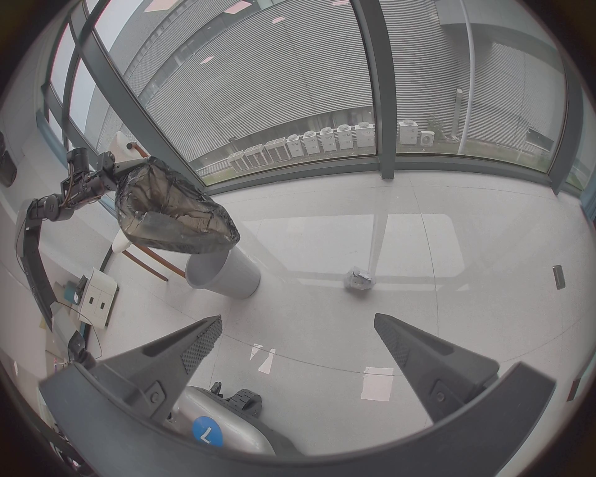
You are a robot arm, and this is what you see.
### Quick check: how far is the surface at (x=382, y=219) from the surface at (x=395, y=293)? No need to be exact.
Straight line: 31 cm.

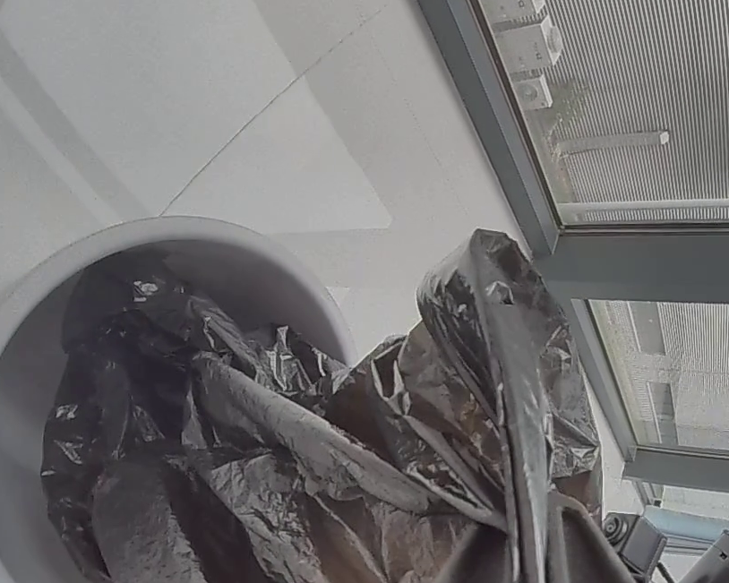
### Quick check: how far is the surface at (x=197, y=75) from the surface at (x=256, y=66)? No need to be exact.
Straight line: 8 cm.

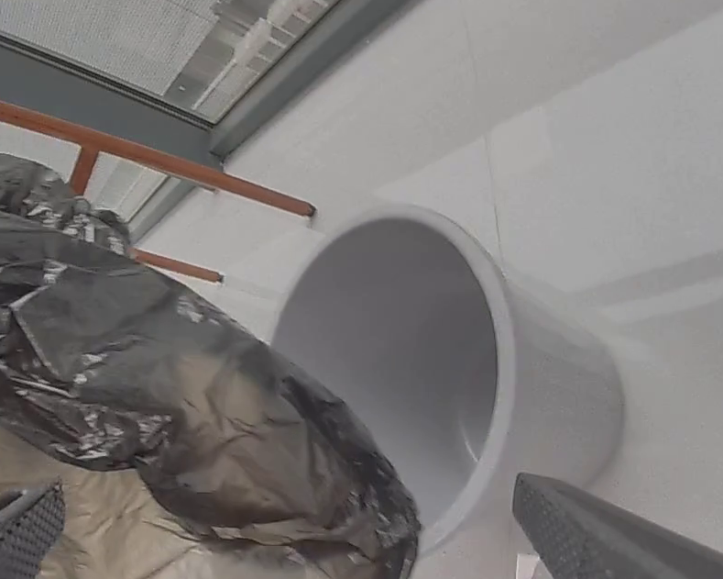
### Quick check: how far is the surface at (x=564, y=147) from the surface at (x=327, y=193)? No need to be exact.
Straight line: 41 cm.

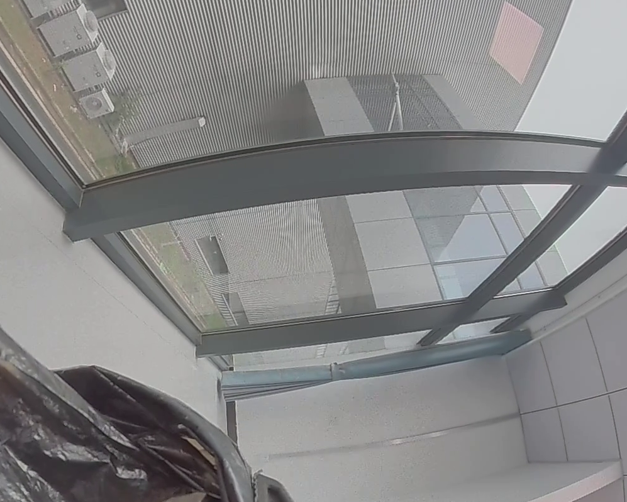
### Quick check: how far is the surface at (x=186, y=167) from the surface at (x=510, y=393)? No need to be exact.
Straight line: 349 cm.

